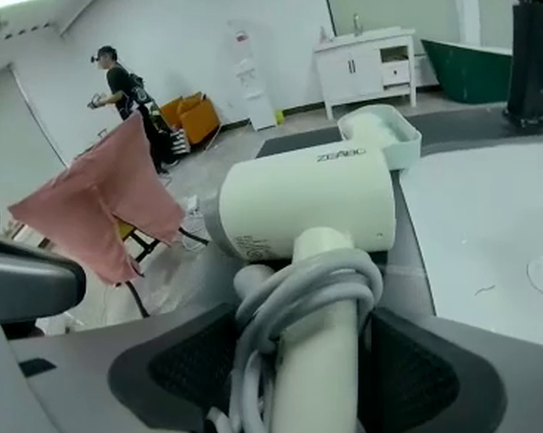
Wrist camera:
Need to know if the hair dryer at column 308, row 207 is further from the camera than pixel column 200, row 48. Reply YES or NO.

NO.

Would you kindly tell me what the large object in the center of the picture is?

It is a pale, cream-colored hair dryer with its gray cord wrapped around the handle.

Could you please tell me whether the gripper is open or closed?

The gripper is partly open, with its two dark fingers held apart by the handle between them.

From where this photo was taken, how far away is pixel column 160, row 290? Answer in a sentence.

Its depth is about 4.2 feet.

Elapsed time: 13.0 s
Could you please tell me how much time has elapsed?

The elapsed time is 13.0 seconds.

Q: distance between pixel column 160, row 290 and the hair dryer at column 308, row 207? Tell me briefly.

Looks like 4.6 feet.

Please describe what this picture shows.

A gripper's dark fingers are around the handle of a cream hair dryer near a white surface, in a room with a person in dark clothing, a pink cloth, an orange seat and a white cabinet in the background.

